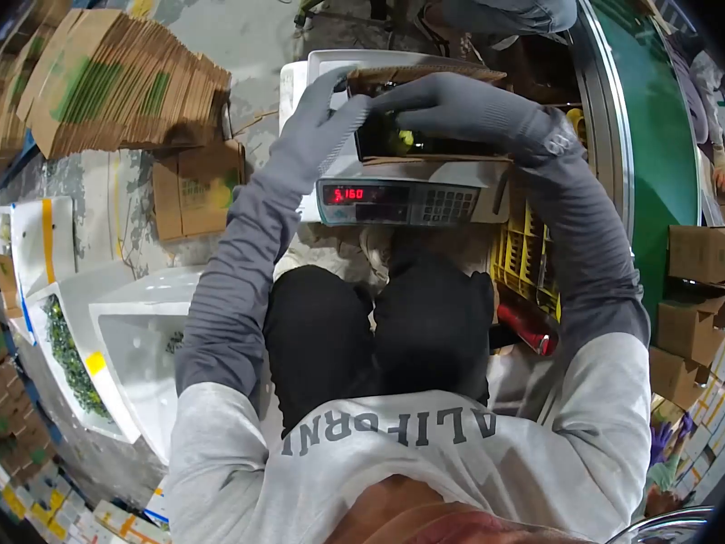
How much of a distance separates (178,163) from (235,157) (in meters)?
0.168

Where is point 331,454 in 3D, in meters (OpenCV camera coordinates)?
(-0.025, 0.152, 0.196)

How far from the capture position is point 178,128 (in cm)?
43.1

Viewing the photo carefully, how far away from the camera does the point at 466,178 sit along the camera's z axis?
43.5 cm

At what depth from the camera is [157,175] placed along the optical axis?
0.565 m

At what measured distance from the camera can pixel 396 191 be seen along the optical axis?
470mm

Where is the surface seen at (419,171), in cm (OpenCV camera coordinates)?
(9.1, -16.0, 41.8)

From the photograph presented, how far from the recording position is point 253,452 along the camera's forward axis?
0.638 feet

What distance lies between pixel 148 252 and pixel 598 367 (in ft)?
3.212

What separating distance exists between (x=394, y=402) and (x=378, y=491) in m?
0.096

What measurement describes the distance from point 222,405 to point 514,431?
10.08 inches

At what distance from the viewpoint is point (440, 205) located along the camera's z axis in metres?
0.487

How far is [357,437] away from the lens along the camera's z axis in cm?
20.7

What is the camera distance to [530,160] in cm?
19.6

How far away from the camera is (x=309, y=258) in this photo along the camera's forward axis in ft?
2.185

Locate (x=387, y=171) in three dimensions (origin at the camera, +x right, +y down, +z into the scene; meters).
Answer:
(0.041, -0.160, 0.423)

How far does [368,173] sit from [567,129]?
0.308 meters
